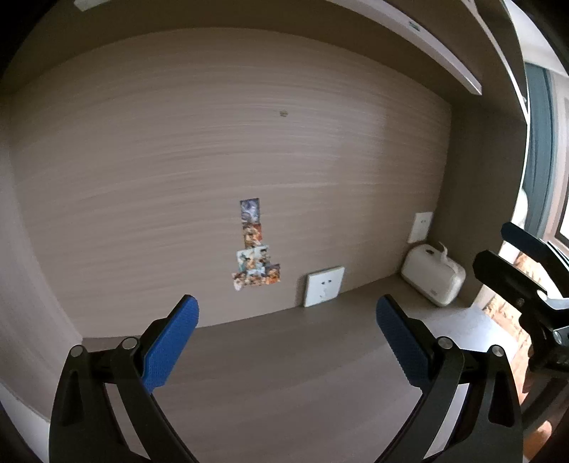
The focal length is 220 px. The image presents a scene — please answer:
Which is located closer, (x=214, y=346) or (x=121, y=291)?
(x=121, y=291)

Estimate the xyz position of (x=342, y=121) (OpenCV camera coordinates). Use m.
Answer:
(0.090, -0.180, 0.299)

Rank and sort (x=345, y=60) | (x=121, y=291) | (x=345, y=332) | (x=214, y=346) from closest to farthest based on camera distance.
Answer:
1. (x=345, y=60)
2. (x=121, y=291)
3. (x=214, y=346)
4. (x=345, y=332)

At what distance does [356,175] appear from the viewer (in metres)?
0.355

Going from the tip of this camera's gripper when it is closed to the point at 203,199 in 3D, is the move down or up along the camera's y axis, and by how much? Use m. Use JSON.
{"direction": "up", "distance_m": 0.086}

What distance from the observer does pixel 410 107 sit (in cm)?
32.9

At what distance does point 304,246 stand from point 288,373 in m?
0.221

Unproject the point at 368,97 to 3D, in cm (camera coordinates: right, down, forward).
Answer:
(13.9, -23.3, 29.2)

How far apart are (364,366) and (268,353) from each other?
171mm

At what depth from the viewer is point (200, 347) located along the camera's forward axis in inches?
13.38

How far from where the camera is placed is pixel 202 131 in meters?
0.238

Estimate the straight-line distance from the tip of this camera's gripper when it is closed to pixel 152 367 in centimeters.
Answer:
8.7

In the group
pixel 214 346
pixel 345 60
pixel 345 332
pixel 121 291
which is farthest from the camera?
pixel 345 332

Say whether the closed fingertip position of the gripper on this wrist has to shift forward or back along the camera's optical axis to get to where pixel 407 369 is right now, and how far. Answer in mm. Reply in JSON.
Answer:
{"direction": "back", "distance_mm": 63}

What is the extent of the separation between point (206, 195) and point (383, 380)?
0.404 m

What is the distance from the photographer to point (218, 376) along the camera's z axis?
0.294 meters

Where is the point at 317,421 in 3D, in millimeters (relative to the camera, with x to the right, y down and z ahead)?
(48, 265, 233)

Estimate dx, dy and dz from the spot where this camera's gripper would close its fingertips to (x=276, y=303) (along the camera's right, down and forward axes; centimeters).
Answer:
(-1.5, 9.6, 29.4)

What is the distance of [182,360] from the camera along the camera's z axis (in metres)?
0.309

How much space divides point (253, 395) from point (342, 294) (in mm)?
303

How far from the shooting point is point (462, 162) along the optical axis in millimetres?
398

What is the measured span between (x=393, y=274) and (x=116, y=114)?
2.244 ft

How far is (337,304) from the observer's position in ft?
1.504

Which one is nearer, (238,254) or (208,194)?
(208,194)

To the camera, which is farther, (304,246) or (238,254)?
(304,246)

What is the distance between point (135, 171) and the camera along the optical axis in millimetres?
224

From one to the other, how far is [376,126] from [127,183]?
0.396 m
